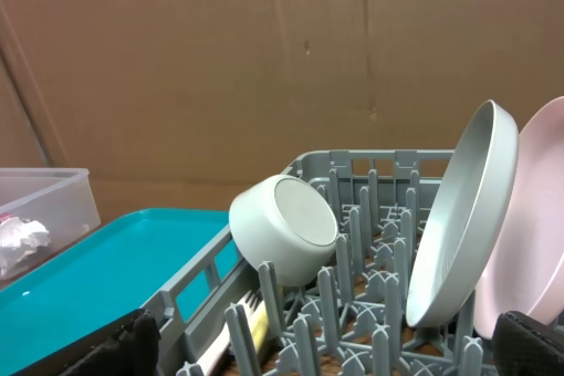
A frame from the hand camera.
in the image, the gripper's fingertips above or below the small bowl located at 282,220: Below.
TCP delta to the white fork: Left: 9cm / down: 17cm / forward: 13cm.
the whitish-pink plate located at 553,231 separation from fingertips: 23cm.
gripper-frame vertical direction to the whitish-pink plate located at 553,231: Down.
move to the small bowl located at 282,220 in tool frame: Left: 4cm / down: 8cm / forward: 21cm.
